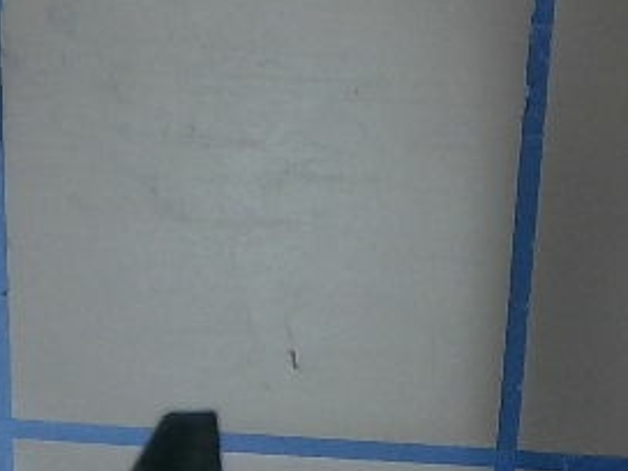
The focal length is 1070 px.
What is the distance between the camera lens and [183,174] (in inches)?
19.11

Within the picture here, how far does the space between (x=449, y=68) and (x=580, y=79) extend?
5.7 cm

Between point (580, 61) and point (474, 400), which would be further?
point (474, 400)

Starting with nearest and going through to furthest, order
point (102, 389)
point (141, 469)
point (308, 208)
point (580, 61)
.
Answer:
point (141, 469)
point (580, 61)
point (308, 208)
point (102, 389)

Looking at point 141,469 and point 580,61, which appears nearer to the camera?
point 141,469

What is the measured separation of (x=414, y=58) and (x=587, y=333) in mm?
147

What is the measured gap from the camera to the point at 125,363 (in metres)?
0.513

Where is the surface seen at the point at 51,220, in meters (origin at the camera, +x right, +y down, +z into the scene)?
(-0.116, -0.008, 0.500)

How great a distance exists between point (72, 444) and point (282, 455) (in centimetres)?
9.8

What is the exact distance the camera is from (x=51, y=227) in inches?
19.71

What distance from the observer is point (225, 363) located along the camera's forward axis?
50.6 centimetres

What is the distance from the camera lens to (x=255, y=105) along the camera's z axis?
0.472 metres

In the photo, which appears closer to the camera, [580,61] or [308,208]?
[580,61]

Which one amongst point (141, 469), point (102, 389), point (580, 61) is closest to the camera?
point (141, 469)

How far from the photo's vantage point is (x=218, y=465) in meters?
0.154

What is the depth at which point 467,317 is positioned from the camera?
0.484m

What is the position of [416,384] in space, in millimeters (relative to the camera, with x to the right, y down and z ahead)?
(47, 68, 496)

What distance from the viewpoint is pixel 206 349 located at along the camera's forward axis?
506 mm

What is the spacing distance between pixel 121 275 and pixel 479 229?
0.534ft

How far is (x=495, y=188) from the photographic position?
1.530 feet

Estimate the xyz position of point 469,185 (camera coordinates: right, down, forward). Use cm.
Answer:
(6.8, -2.2, 46.8)

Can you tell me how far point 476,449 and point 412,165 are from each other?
13.7 centimetres
